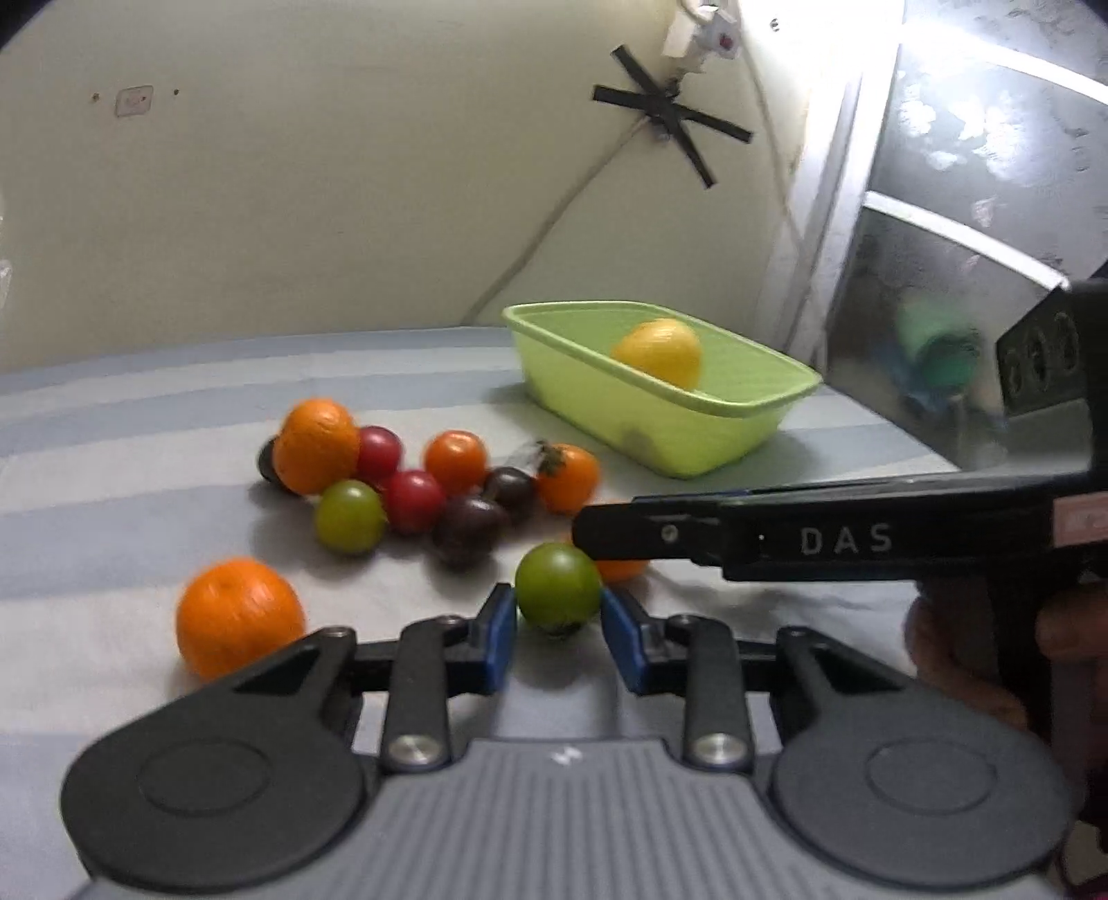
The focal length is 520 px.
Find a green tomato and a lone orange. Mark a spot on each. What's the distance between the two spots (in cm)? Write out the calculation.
Green tomato: pixel (558, 586), depth ≈ 14.5 cm
Lone orange: pixel (239, 617), depth ≈ 11.3 cm
Gap in the image plane ≈ 8.4 cm
Depth gap = 14.5 - 11.3 = 3.2 cm
Total distance = sqrt(gap in the image plane^2 + depth gap^2) = sqrt(8.4^2 + 3.2^2) = 9.0 cm
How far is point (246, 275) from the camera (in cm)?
34.1
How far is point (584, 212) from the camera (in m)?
0.47
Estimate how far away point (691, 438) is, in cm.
24.8
